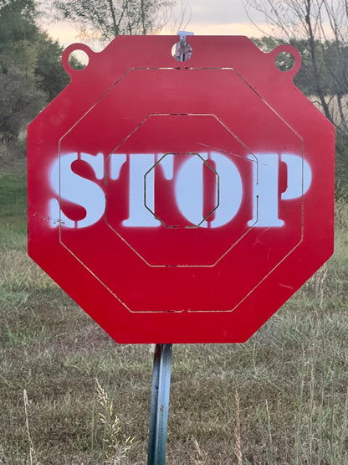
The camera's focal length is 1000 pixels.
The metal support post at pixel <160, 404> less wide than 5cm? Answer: Yes.
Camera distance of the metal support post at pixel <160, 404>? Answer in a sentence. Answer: Relative to the camera, the metal support post at pixel <160, 404> sits at a depth of 203.6cm.
